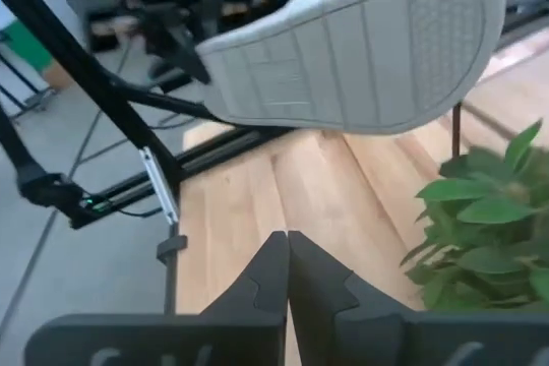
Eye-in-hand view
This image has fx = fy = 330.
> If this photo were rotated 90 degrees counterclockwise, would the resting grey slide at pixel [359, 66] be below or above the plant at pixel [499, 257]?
Below
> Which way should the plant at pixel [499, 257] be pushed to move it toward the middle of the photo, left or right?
Left
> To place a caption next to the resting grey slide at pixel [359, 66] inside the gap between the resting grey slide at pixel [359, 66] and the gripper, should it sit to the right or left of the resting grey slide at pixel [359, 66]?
Left
